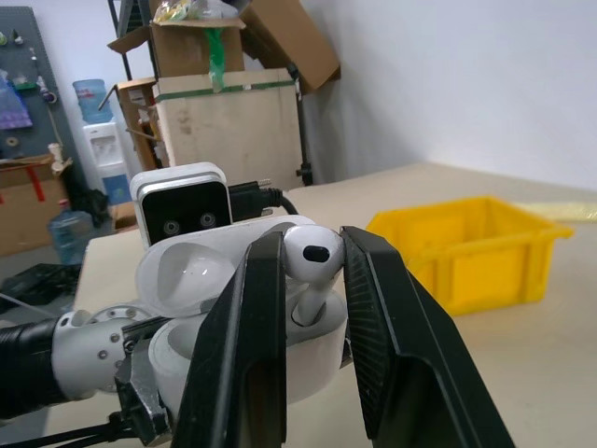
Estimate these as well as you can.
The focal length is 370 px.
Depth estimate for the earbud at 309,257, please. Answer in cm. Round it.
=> 9 cm.
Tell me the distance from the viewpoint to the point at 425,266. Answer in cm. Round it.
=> 33 cm.
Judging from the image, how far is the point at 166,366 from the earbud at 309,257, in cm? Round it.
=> 6 cm.
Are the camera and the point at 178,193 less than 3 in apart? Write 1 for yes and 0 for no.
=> 0
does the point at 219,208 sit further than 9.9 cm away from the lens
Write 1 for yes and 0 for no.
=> 1
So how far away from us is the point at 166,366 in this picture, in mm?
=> 111 mm.
